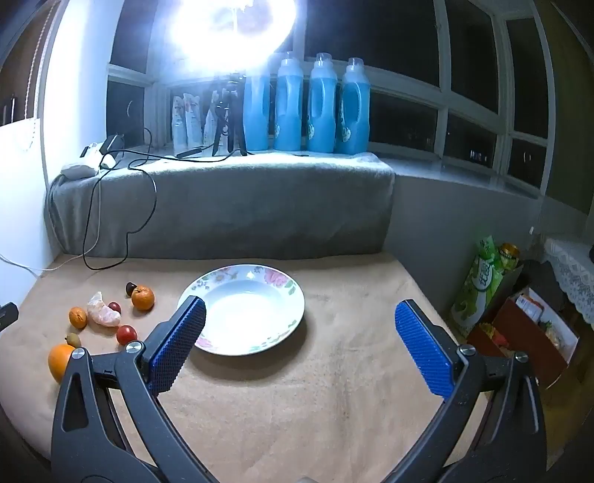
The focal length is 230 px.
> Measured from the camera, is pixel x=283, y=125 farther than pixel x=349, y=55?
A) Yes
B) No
B
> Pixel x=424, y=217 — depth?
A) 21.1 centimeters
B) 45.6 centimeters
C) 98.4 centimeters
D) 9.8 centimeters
B
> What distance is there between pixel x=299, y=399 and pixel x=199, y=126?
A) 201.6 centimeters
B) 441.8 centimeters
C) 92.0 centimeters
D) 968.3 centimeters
C
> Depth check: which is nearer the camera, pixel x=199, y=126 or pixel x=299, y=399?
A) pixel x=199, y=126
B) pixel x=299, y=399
B
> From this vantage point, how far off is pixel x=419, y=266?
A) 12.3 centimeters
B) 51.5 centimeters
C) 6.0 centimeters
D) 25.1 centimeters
B
